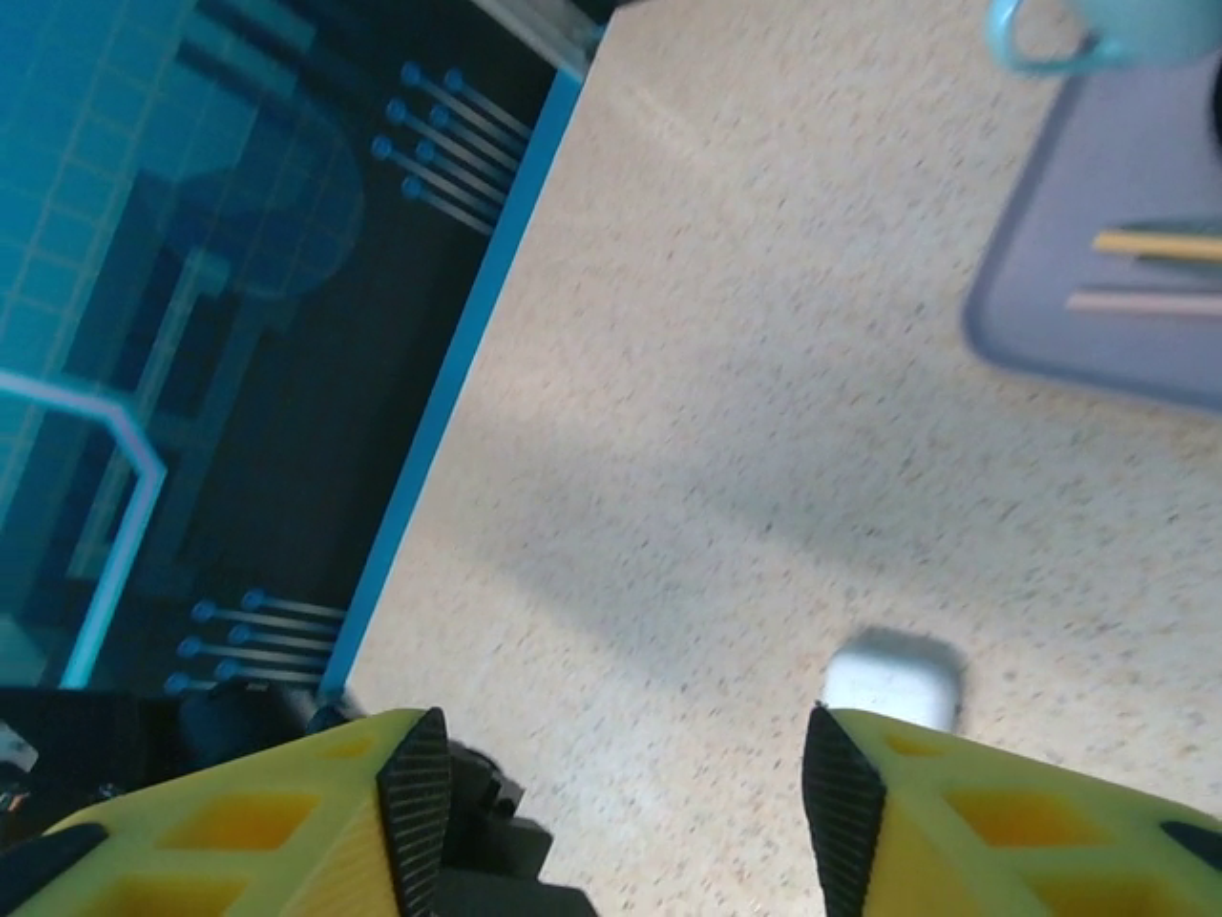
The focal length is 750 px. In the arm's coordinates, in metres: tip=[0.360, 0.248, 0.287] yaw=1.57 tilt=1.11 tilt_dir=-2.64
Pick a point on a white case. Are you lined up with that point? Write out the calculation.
White case: at (892, 677)
Going straight down, the gripper lands at: (1143, 790)
Error right in the image ≈ -0.078 m
Error up in the image ≈ 0.048 m
Image right, in the arm's axes = (cos(yaw), sin(yaw)) = (cos(1.57), sin(1.57)) = (0.001, 1.000)
Image up, in the arm's axes = (-sin(yaw), cos(yaw)) = (-1.000, 0.001)
Move = error right * image right + error up * image up = -0.078 * (0.001, 1.000) + 0.048 * (-1.000, 0.001) = (-0.048, -0.078) m
Goal = tip + move = (0.360, 0.248) + (-0.048, -0.078) = (0.312, 0.170) m
Length of the move = sqrt((-0.048)^2 + (-0.078)^2) = 0.092 m
Lined up (within 0.02 m)? 0.092 >= 0.02, so no
